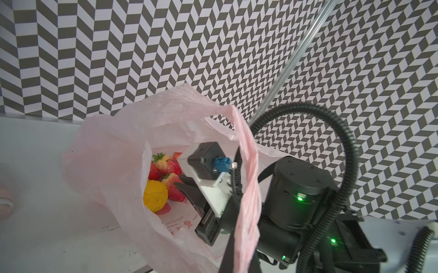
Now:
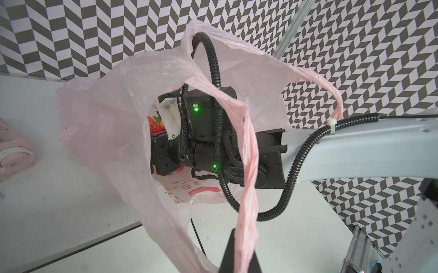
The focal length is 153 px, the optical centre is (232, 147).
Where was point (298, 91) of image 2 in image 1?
[292, 125]
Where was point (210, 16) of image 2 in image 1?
[211, 61]
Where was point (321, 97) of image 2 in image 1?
[316, 133]
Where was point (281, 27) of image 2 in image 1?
[276, 69]
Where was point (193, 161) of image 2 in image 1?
moved
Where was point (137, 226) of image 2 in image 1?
out of view
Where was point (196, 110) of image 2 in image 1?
moved
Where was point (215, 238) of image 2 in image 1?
out of view
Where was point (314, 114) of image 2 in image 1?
[309, 149]
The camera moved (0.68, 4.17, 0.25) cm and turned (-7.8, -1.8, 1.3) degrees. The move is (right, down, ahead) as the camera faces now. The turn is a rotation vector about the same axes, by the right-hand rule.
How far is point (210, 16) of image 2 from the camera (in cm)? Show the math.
Match in image 1: (211, 61)
Lens distortion: small, but non-square pixels can throw off triangulation
Estimated depth ≈ 46.0 cm
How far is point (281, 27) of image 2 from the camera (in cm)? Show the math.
Match in image 1: (276, 69)
Lens distortion: small, but non-square pixels can throw off triangulation
Estimated depth ≈ 63.0 cm
